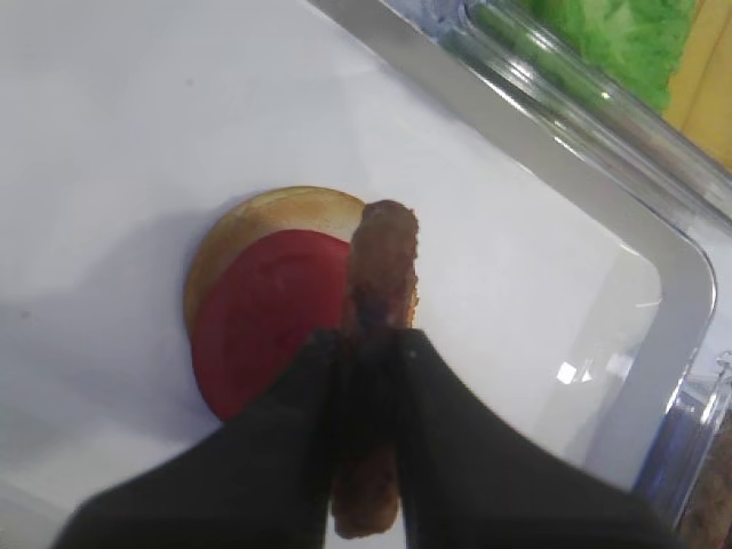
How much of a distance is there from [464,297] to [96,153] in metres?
0.169

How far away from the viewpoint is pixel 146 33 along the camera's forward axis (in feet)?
0.743

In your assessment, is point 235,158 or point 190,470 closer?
point 190,470

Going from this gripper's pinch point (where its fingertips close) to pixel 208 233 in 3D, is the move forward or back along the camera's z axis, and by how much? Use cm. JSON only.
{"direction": "forward", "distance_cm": 9.9}

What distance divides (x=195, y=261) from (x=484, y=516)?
0.611ft

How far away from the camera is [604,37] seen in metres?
0.227

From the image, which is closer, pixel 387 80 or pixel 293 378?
pixel 293 378

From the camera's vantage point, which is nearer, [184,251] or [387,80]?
[184,251]

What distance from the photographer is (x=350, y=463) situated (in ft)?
0.371

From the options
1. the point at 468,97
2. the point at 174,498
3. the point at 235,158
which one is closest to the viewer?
the point at 174,498

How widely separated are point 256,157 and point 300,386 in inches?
6.45

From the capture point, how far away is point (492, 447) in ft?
0.236

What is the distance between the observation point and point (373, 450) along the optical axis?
4.41 inches

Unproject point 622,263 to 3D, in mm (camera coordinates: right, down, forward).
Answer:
(132, 3, 293)

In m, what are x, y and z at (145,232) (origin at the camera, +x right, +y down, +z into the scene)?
(-0.089, -0.010, 0.223)

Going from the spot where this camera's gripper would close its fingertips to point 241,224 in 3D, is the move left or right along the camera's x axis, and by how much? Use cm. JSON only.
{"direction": "left", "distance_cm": 4.9}

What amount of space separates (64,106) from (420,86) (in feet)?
0.491

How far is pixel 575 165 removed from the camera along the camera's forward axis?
0.263 metres

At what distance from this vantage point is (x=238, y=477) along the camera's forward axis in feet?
0.205

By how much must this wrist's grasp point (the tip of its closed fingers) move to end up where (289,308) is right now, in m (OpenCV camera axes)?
(-0.030, -0.005, 0.093)

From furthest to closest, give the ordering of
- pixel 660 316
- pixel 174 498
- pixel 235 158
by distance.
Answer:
pixel 660 316 → pixel 235 158 → pixel 174 498

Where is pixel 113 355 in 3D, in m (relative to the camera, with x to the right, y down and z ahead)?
(-0.099, 0.038, 0.218)

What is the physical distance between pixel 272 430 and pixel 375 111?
20.1 cm

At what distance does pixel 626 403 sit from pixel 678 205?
0.102 m

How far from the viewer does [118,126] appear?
22.2 cm

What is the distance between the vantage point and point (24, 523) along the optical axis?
20.7cm

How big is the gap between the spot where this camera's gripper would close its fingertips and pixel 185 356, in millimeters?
128
